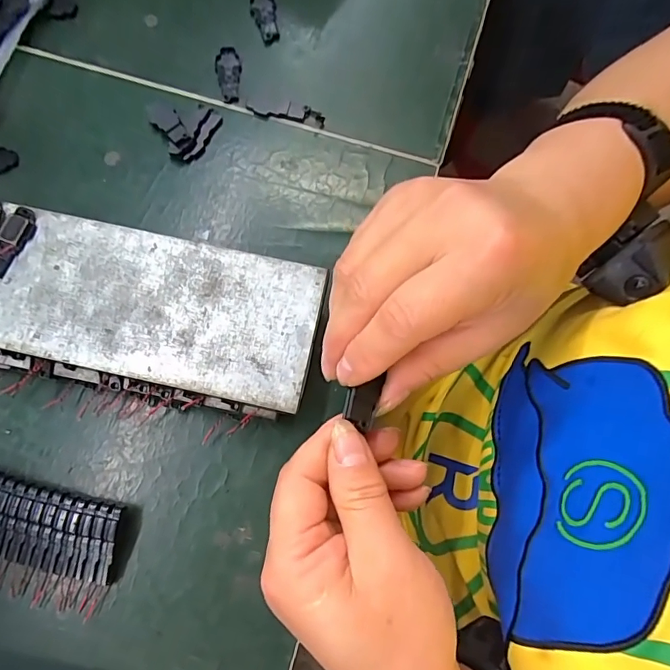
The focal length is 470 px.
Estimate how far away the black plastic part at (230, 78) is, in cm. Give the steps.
Edge pixels: (228, 46), (228, 103)
True span ≈ 3.7 cm
Span in the image = 103 - 46 = 57 px
Depth = focal length · true span / span in the image = 470 · 3.7 / 57 = 30.5 cm
